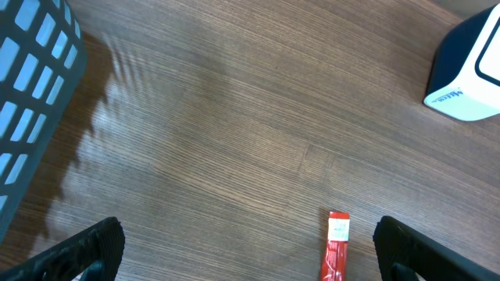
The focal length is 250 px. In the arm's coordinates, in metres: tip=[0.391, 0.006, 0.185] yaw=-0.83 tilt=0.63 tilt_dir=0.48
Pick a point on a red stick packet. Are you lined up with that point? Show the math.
Red stick packet: pixel (339, 218)
Where the gripper would land, going straight down: (216, 196)
Error right in the picture ≈ 0.150 m
Error up in the picture ≈ -0.029 m
Picture right, in the arm's axes = (cos(yaw), sin(yaw)) = (cos(-0.83), sin(-0.83)) = (0.675, -0.738)
Picture up, in the arm's axes = (-sin(yaw), cos(yaw)) = (0.738, 0.675)
Move = error right * picture right + error up * picture up = 0.150 * (0.675, -0.738) + (-0.029) * (0.738, 0.675) = (0.080, -0.130) m
Goal = tip + move = (0.391, 0.006) + (0.080, -0.130) = (0.471, -0.124) m
Distance to move = sqrt(0.080^2 + (-0.130)^2) = 0.153 m
Lined up (within 0.02 m)? 0.153 >= 0.02, so no
